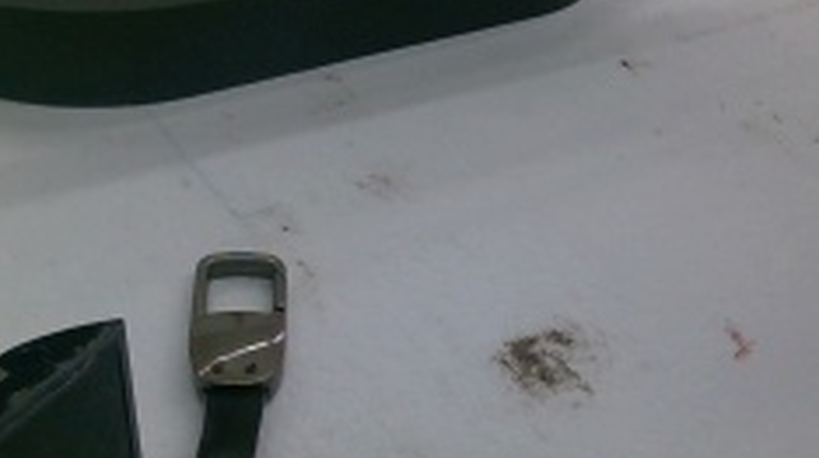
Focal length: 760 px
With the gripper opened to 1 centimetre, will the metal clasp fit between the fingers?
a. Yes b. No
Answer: b.
